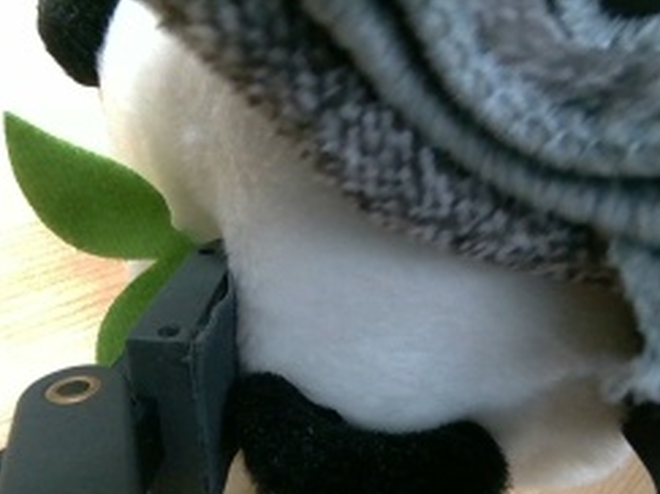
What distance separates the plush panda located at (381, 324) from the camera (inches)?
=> I'd say 3.4 in.
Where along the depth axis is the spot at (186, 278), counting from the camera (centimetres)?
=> The spot at (186, 278) sits about 8.7 cm away.
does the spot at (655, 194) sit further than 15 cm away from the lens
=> No
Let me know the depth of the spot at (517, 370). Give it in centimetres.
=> Roughly 8.6 cm.
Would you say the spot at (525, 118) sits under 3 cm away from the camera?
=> No
